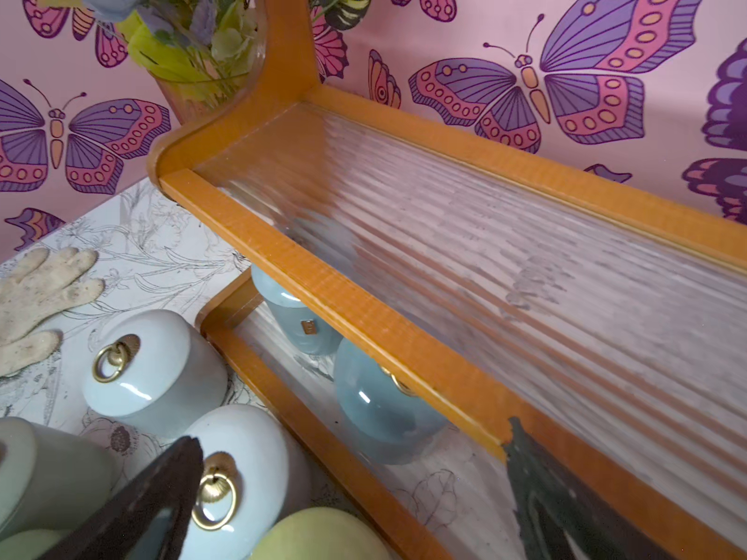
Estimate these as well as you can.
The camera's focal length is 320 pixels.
**Question:** How far are the tips of the gripper jaws from the white canister at (155, 378)? Round it. Tell me briefly.
**Answer:** About 18 centimetres.

**Question:** How do I reposition the tool tip sideways and up or down so it's aimed at the sage green tea canister at (21, 477)? Round it. Tell me briefly.
**Answer:** Shift it 20 centimetres left and 10 centimetres down.

**Question:** Robot, how far forward along the gripper's pointing direction is the sage green tea canister at (21, 477) from your fingertips? Round it. Tell me briefly.
**Answer:** I'd say 5 centimetres.

